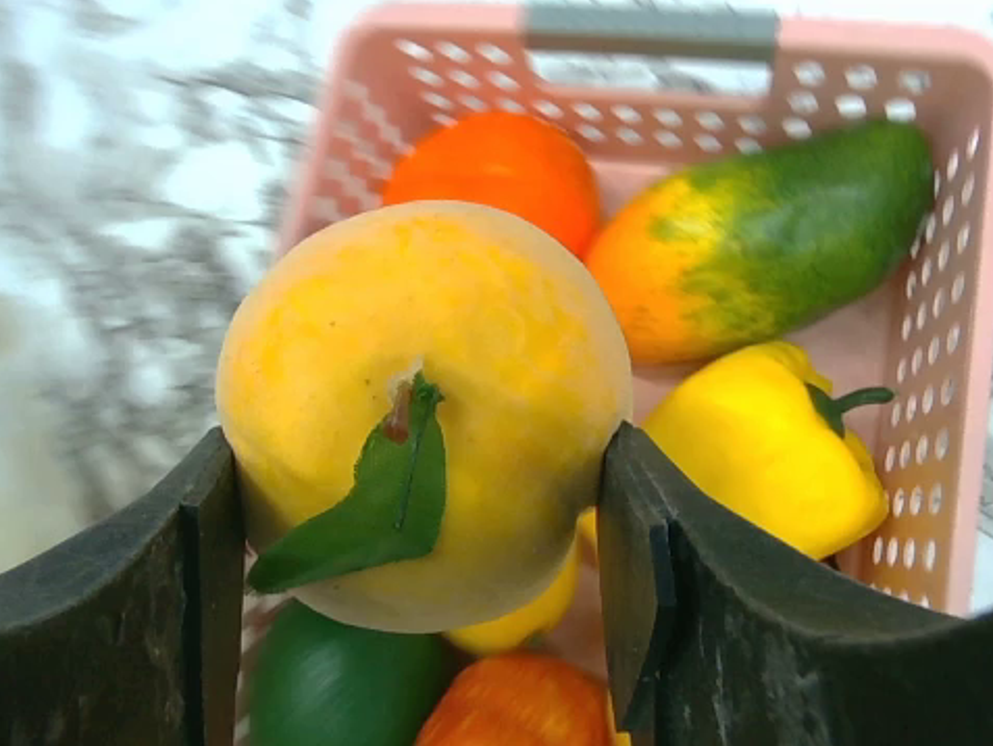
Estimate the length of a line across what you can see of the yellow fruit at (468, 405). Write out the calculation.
True size ≈ 6.5 cm
Edge pixels: (237, 462), (630, 367)
Size in pixels = √((630 − 237)² + (462 − 367)²) = 404 px
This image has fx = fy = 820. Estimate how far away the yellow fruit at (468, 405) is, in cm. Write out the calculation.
Depth = focal length × true size ÷ size in pixels = 820 × 6.5 ÷ 404 = 13.2 cm
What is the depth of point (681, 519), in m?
0.097
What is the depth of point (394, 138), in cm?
31.8
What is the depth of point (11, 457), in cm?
37.5
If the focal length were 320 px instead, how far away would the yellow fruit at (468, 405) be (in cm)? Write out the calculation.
Depth = focal length × true size ÷ size in pixels = 320 × 6.5 ÷ 404 = 5.1 cm
